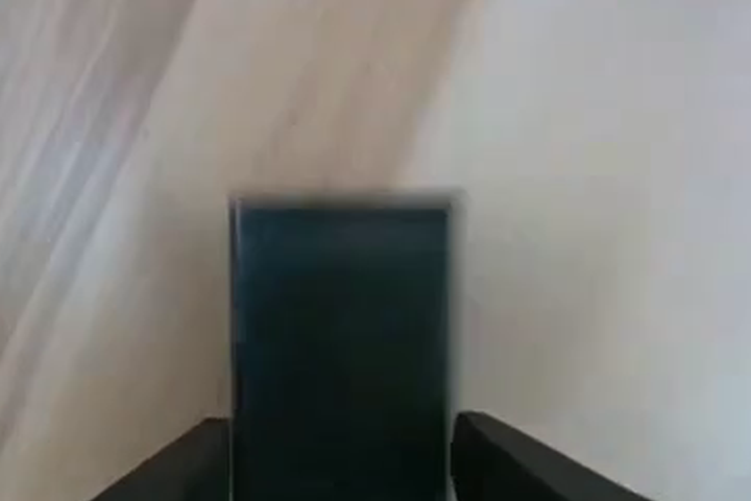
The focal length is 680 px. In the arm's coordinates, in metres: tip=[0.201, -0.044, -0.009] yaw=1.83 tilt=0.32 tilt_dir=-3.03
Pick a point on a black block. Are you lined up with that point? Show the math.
Black block: at (343, 391)
Going straight down, the gripper lands at: (350, 441)
Gap right in the picture ~ -0.002 m
Gap up in the picture ~ 0.009 m
Picture right, in the arm's axes = (cos(yaw), sin(yaw)) = (cos(1.83), sin(1.83)) = (-0.256, 0.967)
Picture up, in the arm's axes = (-sin(yaw), cos(yaw)) = (-0.967, -0.256)
Move = gap right * picture right + gap up * picture up = -0.002 * (-0.256, 0.967) + 0.009 * (-0.967, -0.256) = (-0.008, -0.004) m
Target = tip + move = (0.201, -0.044) + (-0.008, -0.004) = (0.193, -0.048) m
Distance to move = sqrt((-0.008)**2 + (-0.004)**2) = 0.009 m
Lined up (within 0.02 m)? 0.009 < 0.02, so yes
